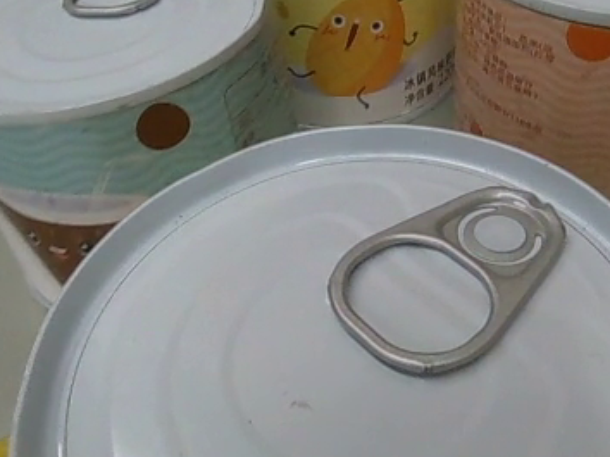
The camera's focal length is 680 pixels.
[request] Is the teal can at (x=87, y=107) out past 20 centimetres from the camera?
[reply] No
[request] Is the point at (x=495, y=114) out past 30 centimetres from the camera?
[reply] No
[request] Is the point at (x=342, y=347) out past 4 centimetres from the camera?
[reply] Yes
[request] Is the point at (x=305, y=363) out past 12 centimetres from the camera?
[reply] No
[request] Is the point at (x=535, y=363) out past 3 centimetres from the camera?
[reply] Yes
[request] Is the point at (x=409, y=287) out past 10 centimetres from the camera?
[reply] No
